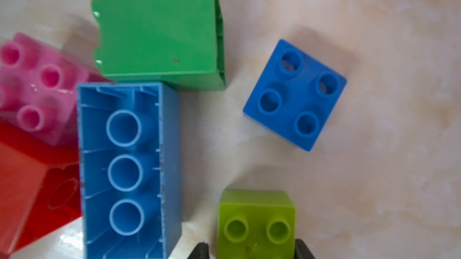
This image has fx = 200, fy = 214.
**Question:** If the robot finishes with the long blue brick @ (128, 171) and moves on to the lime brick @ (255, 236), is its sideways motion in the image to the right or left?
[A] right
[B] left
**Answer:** [A]

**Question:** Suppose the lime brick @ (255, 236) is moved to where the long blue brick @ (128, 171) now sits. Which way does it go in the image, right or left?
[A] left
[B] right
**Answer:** [A]

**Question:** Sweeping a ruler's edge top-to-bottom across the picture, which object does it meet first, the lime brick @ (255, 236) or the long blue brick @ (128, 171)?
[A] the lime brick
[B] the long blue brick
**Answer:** [B]

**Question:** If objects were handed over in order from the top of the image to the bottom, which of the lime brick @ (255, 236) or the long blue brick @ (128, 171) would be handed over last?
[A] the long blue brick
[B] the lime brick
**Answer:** [B]

